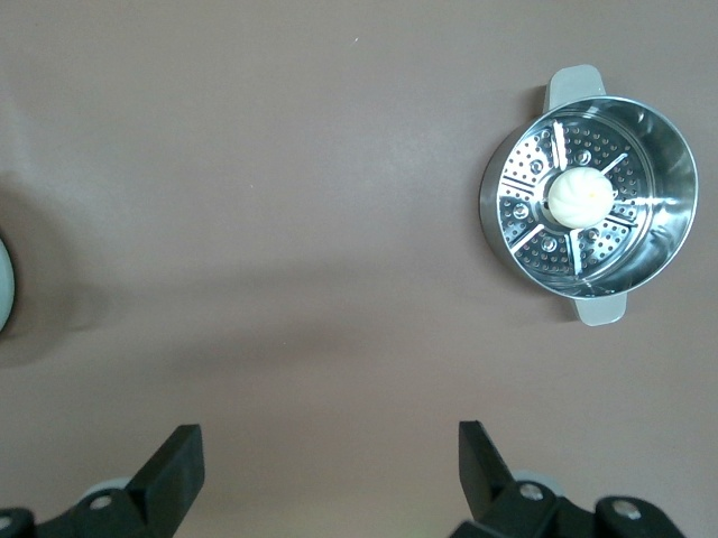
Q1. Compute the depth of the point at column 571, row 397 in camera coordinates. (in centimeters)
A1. 61.4

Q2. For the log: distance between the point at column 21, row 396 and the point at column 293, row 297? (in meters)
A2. 0.419

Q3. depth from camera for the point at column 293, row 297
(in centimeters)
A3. 59.1

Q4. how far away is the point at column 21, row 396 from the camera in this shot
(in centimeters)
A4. 61.5

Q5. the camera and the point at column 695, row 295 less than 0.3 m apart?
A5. no

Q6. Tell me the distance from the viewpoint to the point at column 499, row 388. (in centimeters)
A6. 61.2

